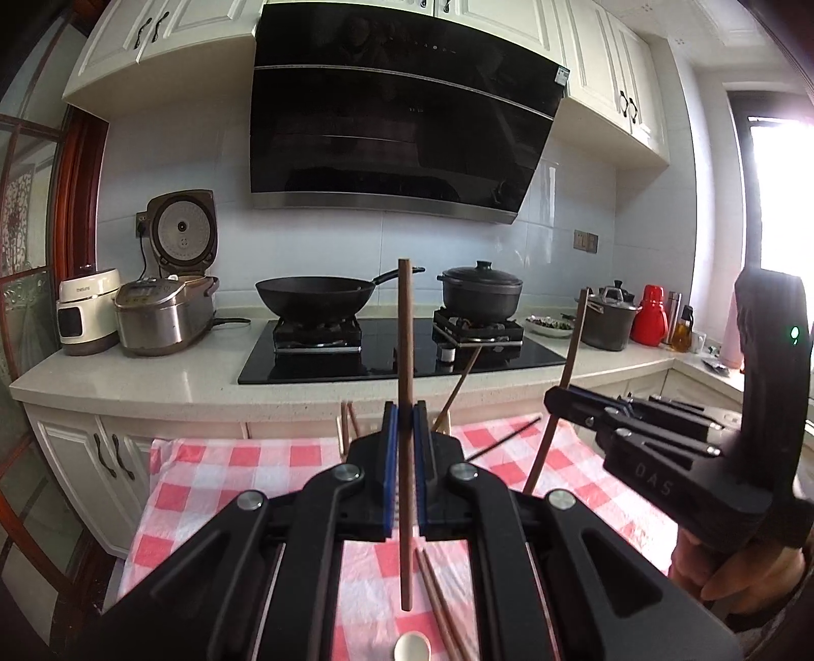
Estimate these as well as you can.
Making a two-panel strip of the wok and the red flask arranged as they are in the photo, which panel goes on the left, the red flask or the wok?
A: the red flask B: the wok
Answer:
B
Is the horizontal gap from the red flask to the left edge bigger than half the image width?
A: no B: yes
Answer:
B
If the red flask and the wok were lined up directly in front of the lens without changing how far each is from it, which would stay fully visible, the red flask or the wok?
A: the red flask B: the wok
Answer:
B
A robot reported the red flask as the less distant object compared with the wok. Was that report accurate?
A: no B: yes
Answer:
A
